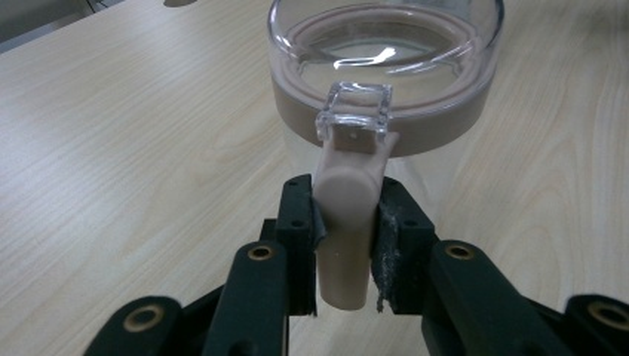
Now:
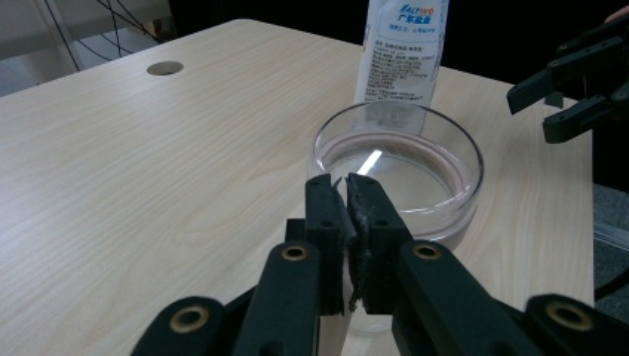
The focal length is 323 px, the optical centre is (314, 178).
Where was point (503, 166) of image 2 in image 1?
[574, 60]
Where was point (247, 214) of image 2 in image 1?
[276, 128]
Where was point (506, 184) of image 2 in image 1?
[578, 79]
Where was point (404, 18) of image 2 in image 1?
out of view
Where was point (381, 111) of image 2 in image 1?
out of view
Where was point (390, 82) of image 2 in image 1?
out of view
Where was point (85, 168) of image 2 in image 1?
[109, 98]
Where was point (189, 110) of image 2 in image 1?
[208, 36]
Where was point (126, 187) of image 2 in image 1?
[151, 113]
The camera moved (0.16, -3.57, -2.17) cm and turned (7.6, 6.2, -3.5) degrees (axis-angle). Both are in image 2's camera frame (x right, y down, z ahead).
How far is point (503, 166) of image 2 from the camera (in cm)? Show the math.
Same point in image 1: (574, 60)
Lens distortion: small
Without the rotation = (574, 60) rotated by (-7.6, -6.2, 3.5) degrees = (518, 127)
Disparity in y = 127 - 166 = -39 px
Pixels from centre = 127 - 178 = -51 px
Depth = (focal length · move down - pixels from centre · move ahead) / disparity = (323 · (-3.57) - (-51) · (-2.17)) / (-39) = (-1153.11 - 110.67) / (-39) = -1263.78 / (-39) = 32.4 cm
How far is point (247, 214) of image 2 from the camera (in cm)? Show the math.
Same point in image 1: (276, 128)
Lens distortion: small
Without the rotation = (276, 128) rotated by (-7.6, -6.2, 3.5) degrees = (242, 167)
Disparity in y = 167 - 214 = -47 px
Pixels from centre = 167 - 178 = -11 px
Depth = (focal length · move down - pixels from centre · move ahead) / disparity = (323 · (-3.57) - (-11) · (-2.17)) / (-47) = (-1153.11 - 23.87) / (-47) = -1176.98 / (-47) = 25.0 cm
